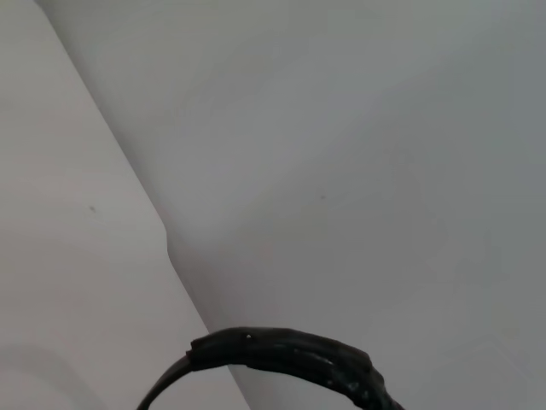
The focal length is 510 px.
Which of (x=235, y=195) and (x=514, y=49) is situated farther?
(x=235, y=195)

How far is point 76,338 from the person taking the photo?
13.74 inches

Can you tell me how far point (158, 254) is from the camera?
19.88 inches

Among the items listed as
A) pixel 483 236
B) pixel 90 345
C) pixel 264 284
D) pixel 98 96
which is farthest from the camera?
pixel 98 96

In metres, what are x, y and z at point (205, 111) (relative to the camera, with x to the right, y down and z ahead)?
(-0.082, -0.105, 0.575)

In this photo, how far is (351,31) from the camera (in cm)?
50.9

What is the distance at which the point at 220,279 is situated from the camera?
0.530 meters

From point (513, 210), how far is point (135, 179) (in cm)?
38.3

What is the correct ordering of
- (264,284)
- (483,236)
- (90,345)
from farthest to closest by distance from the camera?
(264,284) → (483,236) → (90,345)

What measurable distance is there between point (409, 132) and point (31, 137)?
34.2 centimetres

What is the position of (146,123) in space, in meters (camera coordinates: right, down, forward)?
(-0.156, -0.098, 0.610)

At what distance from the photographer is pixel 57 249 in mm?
396

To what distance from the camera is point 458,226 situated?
436mm

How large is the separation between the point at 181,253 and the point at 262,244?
9.8 cm

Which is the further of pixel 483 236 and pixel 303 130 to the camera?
pixel 303 130

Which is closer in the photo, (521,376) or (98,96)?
(521,376)

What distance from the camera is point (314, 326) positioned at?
479mm

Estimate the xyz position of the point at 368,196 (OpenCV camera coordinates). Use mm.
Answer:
(82, -9, 476)

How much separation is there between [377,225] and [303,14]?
0.772ft

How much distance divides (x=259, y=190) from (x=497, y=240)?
228 millimetres

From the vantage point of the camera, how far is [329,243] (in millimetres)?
485

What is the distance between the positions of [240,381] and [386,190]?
0.753 ft

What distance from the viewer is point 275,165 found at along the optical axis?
1.720ft
